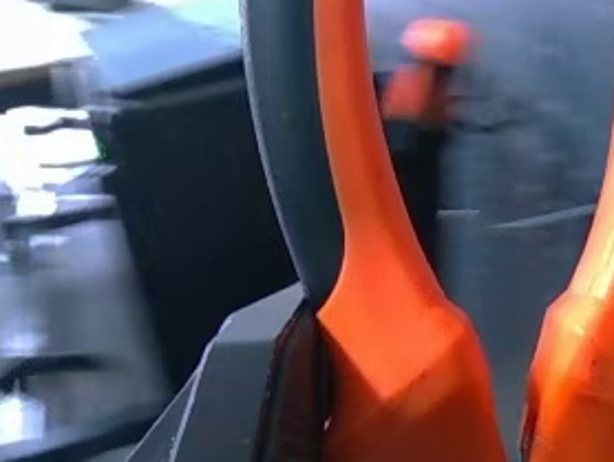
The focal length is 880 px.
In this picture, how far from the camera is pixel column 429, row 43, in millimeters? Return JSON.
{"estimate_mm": 329}
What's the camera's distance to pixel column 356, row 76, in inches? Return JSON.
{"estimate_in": 3.4}
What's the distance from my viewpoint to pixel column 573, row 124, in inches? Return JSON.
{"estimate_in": 13.6}
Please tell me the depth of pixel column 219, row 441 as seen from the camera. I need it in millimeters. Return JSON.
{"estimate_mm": 71}
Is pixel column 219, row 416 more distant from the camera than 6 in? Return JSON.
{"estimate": false}
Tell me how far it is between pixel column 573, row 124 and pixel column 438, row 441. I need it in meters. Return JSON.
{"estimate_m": 0.281}
